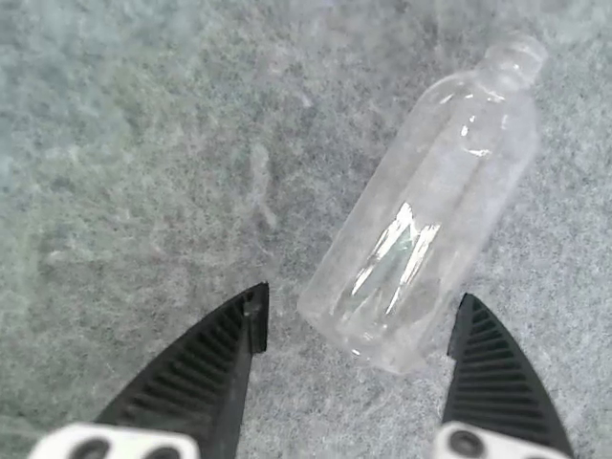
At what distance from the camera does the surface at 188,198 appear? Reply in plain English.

The surface at 188,198 is at a depth of 140 mm.

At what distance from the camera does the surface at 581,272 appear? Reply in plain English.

The surface at 581,272 is at a depth of 203 mm.

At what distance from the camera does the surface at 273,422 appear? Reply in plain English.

The surface at 273,422 is at a depth of 166 mm.

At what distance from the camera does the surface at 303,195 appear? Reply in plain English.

The surface at 303,195 is at a depth of 152 mm.

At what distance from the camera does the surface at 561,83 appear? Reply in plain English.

The surface at 561,83 is at a depth of 178 mm.

